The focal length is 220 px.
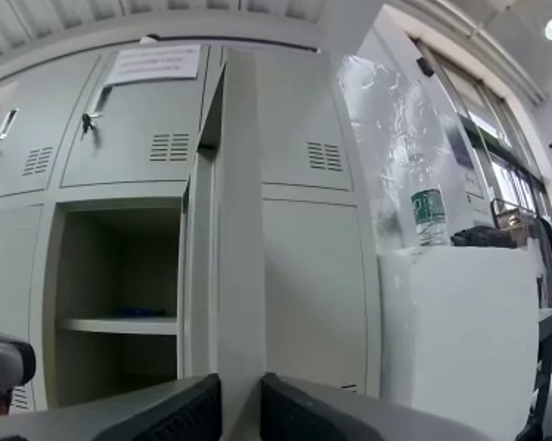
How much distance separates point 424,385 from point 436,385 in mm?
24

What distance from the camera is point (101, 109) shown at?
374 millimetres

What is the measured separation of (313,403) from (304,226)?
320mm

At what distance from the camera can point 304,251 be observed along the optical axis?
1.181 feet

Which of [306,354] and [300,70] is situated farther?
[300,70]

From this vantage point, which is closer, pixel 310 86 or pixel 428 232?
pixel 428 232

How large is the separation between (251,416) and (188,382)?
36 mm

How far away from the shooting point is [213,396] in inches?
3.07

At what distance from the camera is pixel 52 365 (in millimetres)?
207

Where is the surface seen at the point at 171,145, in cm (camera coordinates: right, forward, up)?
(-18.3, 37.6, 14.2)

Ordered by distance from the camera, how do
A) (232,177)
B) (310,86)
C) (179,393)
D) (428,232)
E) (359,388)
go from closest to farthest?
(179,393) < (232,177) < (359,388) < (428,232) < (310,86)

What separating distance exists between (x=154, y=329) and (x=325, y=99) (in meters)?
0.583

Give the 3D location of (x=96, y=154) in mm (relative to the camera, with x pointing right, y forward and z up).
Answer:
(-324, 339, 139)

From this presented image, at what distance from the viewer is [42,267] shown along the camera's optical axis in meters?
0.245

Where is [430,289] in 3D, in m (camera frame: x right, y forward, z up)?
(0.271, 0.343, -0.109)

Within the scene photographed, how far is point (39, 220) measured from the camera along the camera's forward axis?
26.9 centimetres

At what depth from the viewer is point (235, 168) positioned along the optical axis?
4.70 inches

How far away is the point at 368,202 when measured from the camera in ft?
1.406

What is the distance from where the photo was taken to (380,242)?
41.1 centimetres

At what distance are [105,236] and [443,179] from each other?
2.813 ft

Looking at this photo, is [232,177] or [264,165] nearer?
[232,177]

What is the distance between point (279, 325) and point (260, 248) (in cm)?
24.4

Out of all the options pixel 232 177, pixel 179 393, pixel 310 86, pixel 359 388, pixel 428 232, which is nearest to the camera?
pixel 179 393
